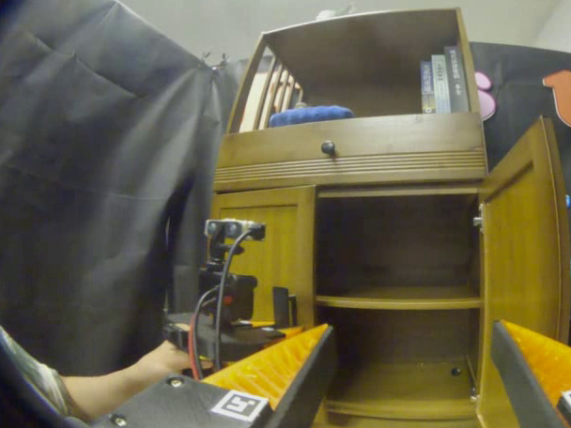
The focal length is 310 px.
Q1. Guess how far the spot at pixel [324, 80] is from the lens. (Unit: mm) Reply in plain English.
A1. In this image, the depth of the spot at pixel [324, 80] is roughly 1056 millimetres.

Q2. How far back from the lens is the wooden shoe cabinet seen at [352, 154] (mm)? Reply in plain English. Not visible? Then just say 'can't see it'.
A2. The estimated depth of the wooden shoe cabinet seen at [352, 154] from the camera is 545 millimetres.

